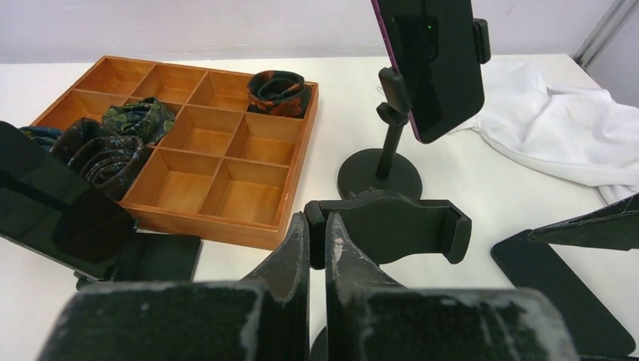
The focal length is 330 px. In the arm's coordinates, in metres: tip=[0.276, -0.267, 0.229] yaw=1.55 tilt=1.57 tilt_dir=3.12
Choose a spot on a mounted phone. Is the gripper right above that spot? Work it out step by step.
Mounted phone: at (438, 68)
Where the gripper would land: (306, 339)
Gap right in the image ≈ 0.092 m
Gap up in the image ≈ 0.147 m
Image right, in the arm's axes = (cos(yaw), sin(yaw)) = (cos(1.55), sin(1.55)) = (0.021, 1.000)
Image up, in the arm's axes = (-sin(yaw), cos(yaw)) = (-1.000, 0.021)
Move = gap right × image right + gap up × image up = 0.092 × (0.021, 1.000) + 0.147 × (-1.000, 0.021) = (-0.145, 0.095) m
Target = tip + move = (0.276, -0.267) + (-0.145, 0.095) = (0.131, -0.172) m
Distance to move = √((-0.145)² + 0.095²) = 0.173 m
Lined up (within 0.02 m)? 0.173 ≥ 0.02, so no
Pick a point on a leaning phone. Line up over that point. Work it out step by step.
Leaning phone: at (53, 203)
Where the gripper would land: (306, 339)
Gap right in the image ≈ -0.209 m
Gap up in the image ≈ 0.072 m
Image right, in the arm's axes = (cos(yaw), sin(yaw)) = (cos(1.55), sin(1.55)) = (0.021, 1.000)
Image up, in the arm's axes = (-sin(yaw), cos(yaw)) = (-1.000, 0.021)
Move = gap right × image right + gap up × image up = -0.209 × (0.021, 1.000) + 0.072 × (-1.000, 0.021) = (-0.076, -0.207) m
Target = tip + move = (0.276, -0.267) + (-0.076, -0.207) = (0.200, -0.474) m
Distance to move = √((-0.076)² + (-0.207)²) = 0.221 m
Already lined up (within 0.02 m)? 0.221 ≥ 0.02, so no
